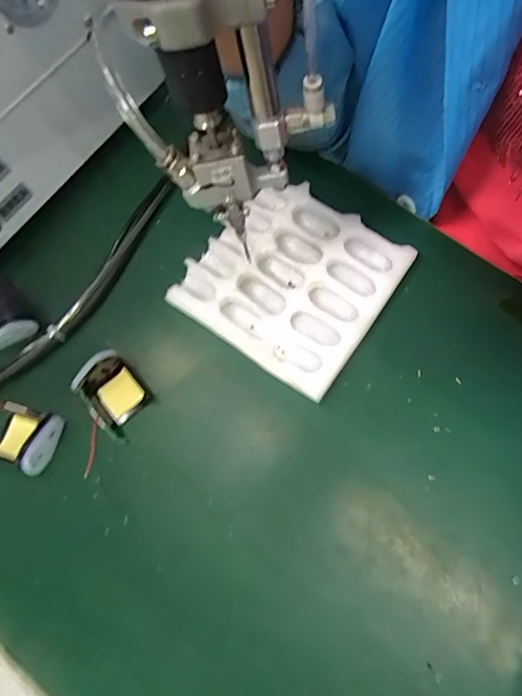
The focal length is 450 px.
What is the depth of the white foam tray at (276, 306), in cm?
32.3
